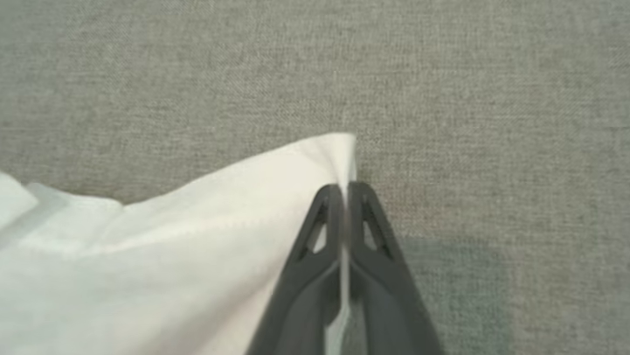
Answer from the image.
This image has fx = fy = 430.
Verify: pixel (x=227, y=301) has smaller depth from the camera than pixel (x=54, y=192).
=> Yes.
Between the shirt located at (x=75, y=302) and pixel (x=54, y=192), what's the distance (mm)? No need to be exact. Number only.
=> 40
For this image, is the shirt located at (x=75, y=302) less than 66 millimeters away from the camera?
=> No.
